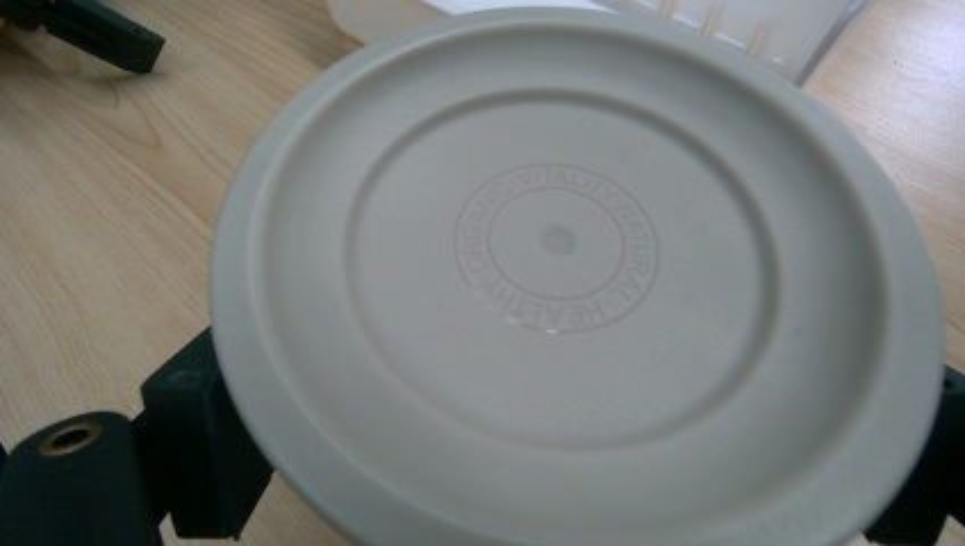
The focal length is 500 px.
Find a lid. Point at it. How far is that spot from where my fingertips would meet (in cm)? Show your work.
Where the fingertips would meet: pixel (520, 301), depth ~ 11.2 cm
Lid: pixel (574, 292), depth ~ 7.7 cm
Forward = object depth - fingertip depth = 7.7 - 11.2 = -3.5 cm
Right of the fingertips ~ 0.6 cm
Down from the fingertips ~ -0.3 cm
Total distance = sqrt(forward**2 + right**2 + down**2) = sqrt((-3.5)**2 + 0.6**2 + (-0.3)**2) = 3.6 cm
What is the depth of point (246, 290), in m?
0.067
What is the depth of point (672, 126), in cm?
8.8
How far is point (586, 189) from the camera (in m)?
0.085
